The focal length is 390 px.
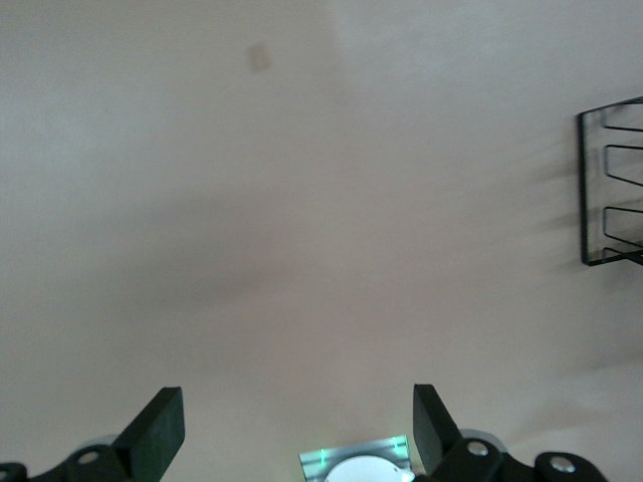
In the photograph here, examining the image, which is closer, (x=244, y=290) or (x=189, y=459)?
(x=244, y=290)

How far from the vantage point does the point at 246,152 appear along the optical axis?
52.3cm

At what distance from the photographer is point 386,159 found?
53.1 cm

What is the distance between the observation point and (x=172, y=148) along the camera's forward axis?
0.519 m

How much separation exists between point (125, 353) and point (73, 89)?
392 mm

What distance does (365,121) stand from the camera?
0.514 metres

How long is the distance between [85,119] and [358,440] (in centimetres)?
65.5

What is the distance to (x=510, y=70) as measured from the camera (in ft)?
1.636

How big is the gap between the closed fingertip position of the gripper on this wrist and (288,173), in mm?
405

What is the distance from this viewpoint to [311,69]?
1.616 ft

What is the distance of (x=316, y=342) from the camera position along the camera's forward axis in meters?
0.619

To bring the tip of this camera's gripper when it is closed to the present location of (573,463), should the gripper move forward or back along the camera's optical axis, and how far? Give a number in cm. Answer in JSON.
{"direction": "back", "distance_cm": 7.1}

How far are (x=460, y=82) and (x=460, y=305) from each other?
32.4 centimetres

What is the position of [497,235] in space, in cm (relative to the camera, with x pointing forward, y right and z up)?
(56.9, 25.4, 1.5)

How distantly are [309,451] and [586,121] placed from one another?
2.219ft

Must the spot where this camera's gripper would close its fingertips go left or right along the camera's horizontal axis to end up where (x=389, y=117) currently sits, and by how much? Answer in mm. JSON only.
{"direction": "right", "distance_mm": 96}

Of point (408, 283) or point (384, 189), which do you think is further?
point (408, 283)

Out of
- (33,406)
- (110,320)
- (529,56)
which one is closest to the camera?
(529,56)

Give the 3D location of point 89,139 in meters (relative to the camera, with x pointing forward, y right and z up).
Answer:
(0.512, -0.311, 0.141)

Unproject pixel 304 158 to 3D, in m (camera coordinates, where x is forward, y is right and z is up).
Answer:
(0.528, -0.027, 0.118)

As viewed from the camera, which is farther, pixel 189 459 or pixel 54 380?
pixel 189 459

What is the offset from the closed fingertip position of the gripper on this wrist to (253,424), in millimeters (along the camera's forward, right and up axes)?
(503, -112, -246)

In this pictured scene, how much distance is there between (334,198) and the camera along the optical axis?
546 millimetres

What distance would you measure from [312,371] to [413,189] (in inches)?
13.02

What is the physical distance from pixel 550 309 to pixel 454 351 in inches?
6.41

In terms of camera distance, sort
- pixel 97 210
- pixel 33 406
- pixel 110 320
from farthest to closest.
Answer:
pixel 33 406, pixel 110 320, pixel 97 210

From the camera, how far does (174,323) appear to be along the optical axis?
0.602m
